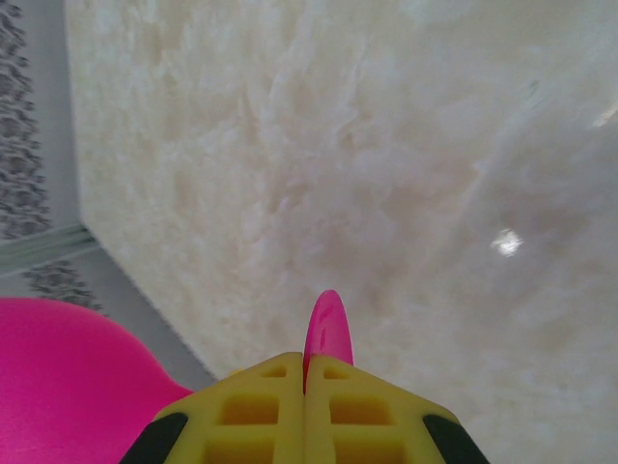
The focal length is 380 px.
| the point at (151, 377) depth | 13.5cm |
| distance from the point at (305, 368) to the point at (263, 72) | 25.5cm |
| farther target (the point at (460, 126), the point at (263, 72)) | The point at (263, 72) |
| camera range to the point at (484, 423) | 24.9cm |
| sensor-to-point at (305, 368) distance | 8.2cm |
